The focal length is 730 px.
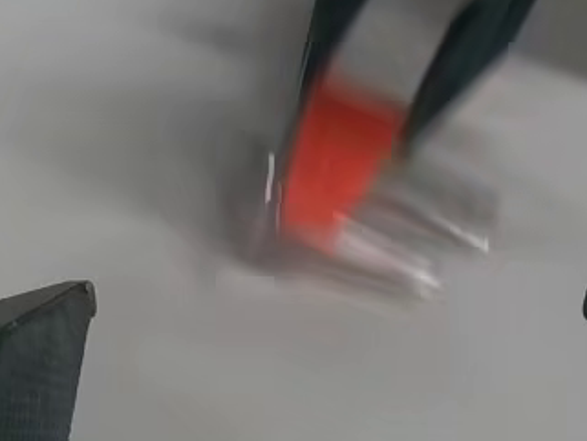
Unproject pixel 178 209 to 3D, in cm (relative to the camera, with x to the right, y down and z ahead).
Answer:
(-3.3, -0.3, 20.7)

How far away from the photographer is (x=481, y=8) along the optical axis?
0.641 feet

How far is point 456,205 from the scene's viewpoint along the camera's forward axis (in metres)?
0.22

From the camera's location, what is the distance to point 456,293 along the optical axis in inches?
7.75

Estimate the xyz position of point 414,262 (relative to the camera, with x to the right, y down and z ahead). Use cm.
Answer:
(3.4, 1.2, 20.3)

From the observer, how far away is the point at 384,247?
0.673 feet

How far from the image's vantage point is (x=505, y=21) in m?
0.20

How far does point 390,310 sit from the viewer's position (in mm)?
192

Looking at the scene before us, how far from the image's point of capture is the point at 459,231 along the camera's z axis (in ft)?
0.69

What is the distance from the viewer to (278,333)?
0.18m

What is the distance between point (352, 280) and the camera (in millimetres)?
197
